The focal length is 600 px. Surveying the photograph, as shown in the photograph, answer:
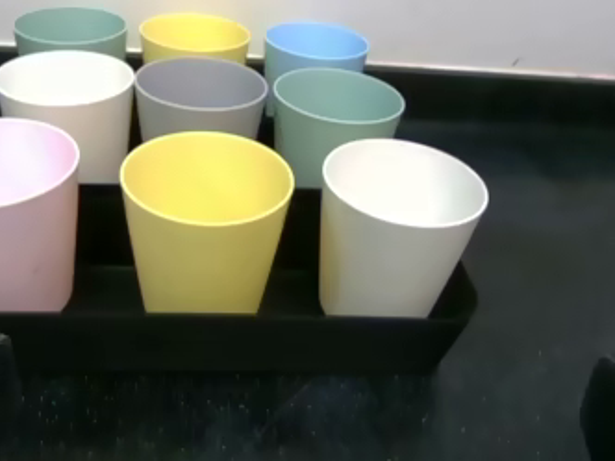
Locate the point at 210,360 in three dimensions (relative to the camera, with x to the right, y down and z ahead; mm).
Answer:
(-45, 59, 278)

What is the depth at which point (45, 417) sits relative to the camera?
26.0cm

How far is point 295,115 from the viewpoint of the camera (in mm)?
350

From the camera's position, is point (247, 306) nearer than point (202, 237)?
No

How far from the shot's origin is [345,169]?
0.320 m

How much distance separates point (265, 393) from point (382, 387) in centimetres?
5.8

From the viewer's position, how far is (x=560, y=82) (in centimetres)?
58.9

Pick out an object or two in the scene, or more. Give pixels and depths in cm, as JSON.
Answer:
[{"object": "black tray", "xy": [180, 345], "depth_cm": 27.0}]

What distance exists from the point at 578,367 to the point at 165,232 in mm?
229

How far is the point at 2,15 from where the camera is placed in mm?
477

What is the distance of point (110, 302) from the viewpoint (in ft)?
1.053

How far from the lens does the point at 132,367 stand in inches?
10.92

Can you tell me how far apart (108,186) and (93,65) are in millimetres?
96

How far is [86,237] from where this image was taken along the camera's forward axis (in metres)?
0.334

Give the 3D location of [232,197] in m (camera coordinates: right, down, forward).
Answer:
(-0.040, -0.018, 0.313)

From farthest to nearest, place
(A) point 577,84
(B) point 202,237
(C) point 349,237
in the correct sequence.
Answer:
(A) point 577,84, (C) point 349,237, (B) point 202,237

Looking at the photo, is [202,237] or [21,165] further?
[21,165]

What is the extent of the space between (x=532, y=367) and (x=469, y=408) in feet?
0.159
